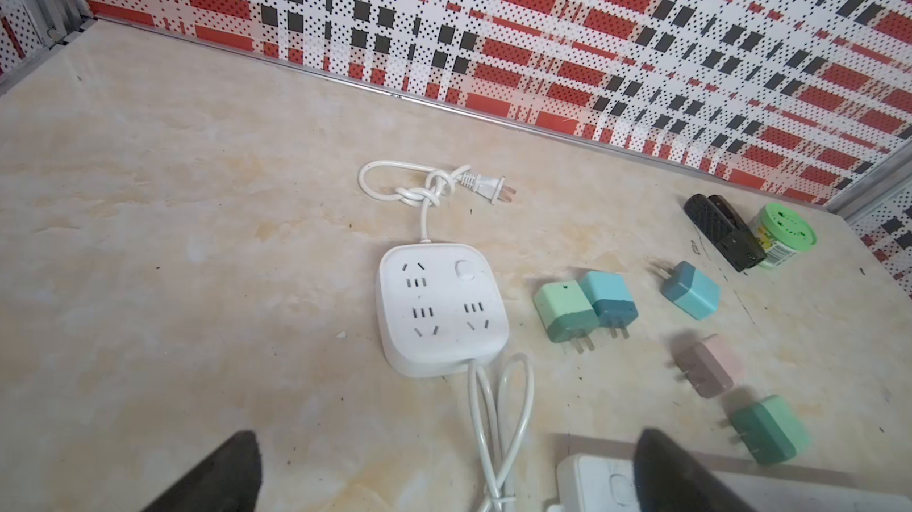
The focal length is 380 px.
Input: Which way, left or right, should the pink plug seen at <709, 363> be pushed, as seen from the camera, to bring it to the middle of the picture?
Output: Left.
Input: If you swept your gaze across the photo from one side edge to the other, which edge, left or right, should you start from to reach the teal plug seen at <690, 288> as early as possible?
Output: Right.
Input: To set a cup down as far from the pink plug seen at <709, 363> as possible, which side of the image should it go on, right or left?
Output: Left.
